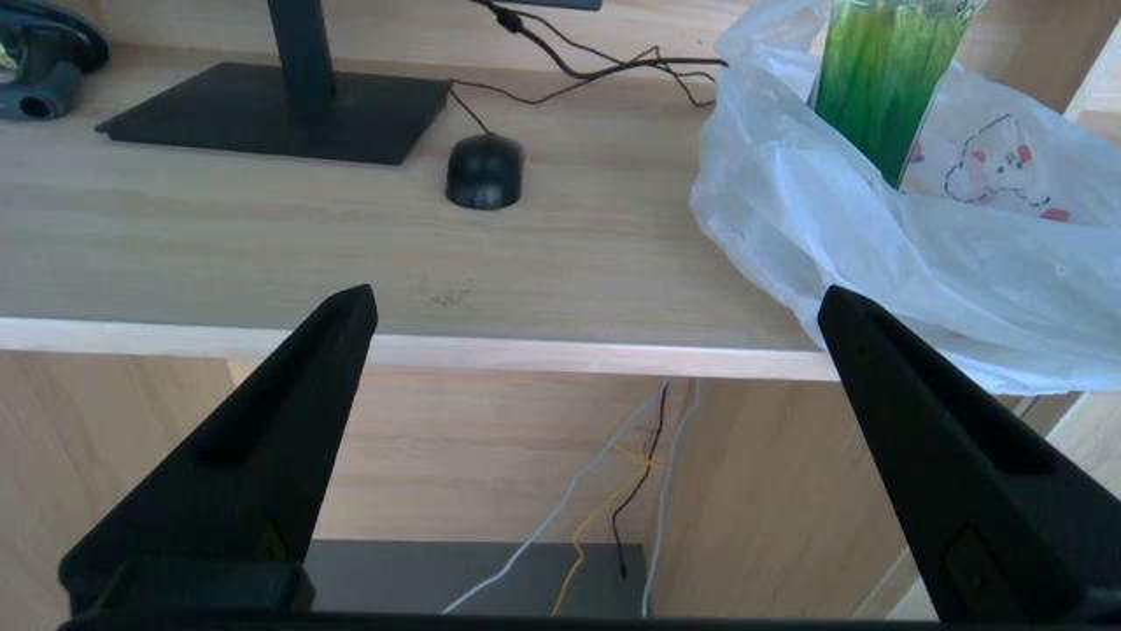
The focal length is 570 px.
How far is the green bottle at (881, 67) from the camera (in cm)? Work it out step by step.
Actual size ~ 5.9 cm
Edges: (825, 42), (935, 92)
Size in the image = sqrt((935 - 825)**2 + (92 - 42)**2) = 121 px
Depth = focal length * actual size / size in the image = 570 * 5.9 / 121 = 27.8 cm
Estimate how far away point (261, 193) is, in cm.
36.8
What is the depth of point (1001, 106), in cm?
37.6
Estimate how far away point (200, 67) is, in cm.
55.3
